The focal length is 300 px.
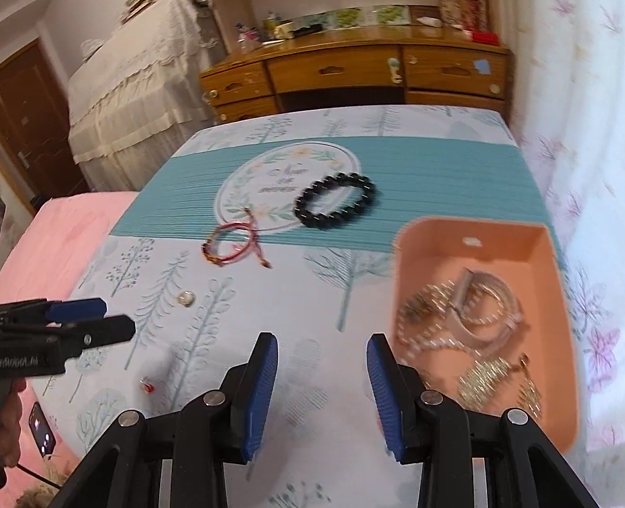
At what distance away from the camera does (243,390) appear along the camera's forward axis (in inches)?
3.14

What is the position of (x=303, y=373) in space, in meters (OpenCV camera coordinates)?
(-0.007, 0.092, 0.214)

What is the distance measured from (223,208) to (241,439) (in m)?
0.356

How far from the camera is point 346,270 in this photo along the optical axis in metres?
0.269

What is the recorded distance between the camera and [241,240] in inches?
13.09

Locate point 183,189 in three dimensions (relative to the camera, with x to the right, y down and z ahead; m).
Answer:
(-0.222, -0.114, 0.462)

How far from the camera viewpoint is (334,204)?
13.15 inches

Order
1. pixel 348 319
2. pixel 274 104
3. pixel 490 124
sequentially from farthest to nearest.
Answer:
pixel 274 104
pixel 490 124
pixel 348 319

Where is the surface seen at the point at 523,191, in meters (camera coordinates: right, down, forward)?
(0.251, -0.079, 0.281)

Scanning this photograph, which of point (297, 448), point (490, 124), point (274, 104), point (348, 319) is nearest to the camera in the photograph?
point (297, 448)

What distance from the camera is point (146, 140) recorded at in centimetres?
131.4

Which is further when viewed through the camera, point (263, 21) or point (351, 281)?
point (263, 21)

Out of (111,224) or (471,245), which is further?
(111,224)

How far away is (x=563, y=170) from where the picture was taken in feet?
1.213

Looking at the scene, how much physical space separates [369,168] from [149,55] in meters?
1.416

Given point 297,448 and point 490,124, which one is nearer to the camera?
point 297,448

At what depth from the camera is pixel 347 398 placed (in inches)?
7.57

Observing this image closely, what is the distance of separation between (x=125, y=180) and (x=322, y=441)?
200.6 cm

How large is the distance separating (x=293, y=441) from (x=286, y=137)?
455 millimetres

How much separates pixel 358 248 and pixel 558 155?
0.452m

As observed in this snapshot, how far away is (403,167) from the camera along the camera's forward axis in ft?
1.159

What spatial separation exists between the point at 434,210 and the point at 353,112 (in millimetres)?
306

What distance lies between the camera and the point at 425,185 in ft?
1.056
